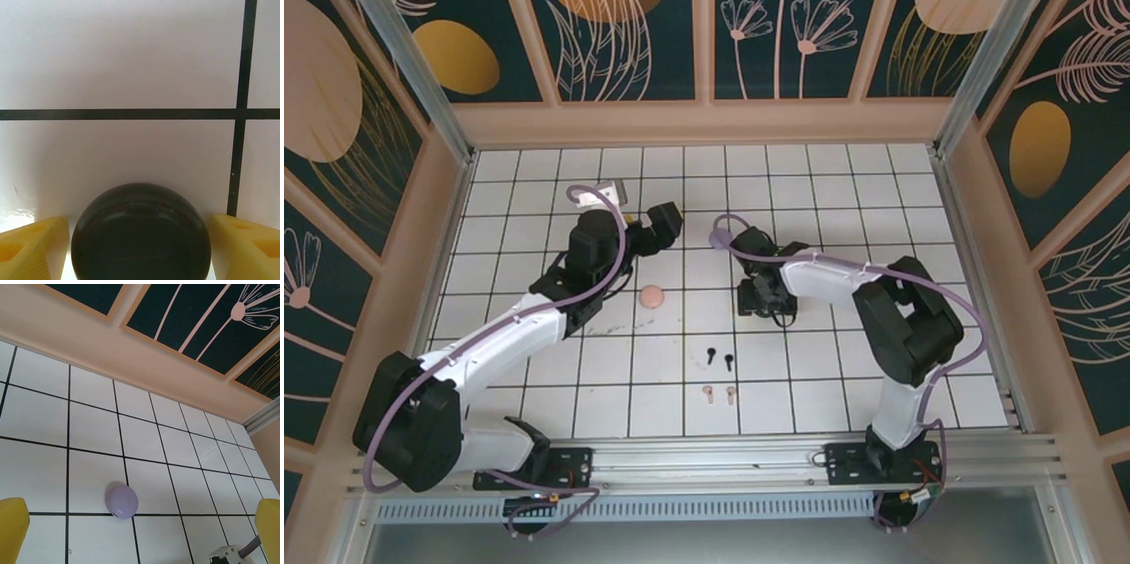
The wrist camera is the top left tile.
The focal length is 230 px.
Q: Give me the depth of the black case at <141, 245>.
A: 7.7cm
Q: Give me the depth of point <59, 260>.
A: 8.3cm
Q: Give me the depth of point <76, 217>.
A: 9.2cm
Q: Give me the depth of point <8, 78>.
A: 8.1cm
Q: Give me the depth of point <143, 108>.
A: 8.4cm
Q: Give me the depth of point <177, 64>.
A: 8.1cm
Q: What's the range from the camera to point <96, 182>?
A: 8.9cm
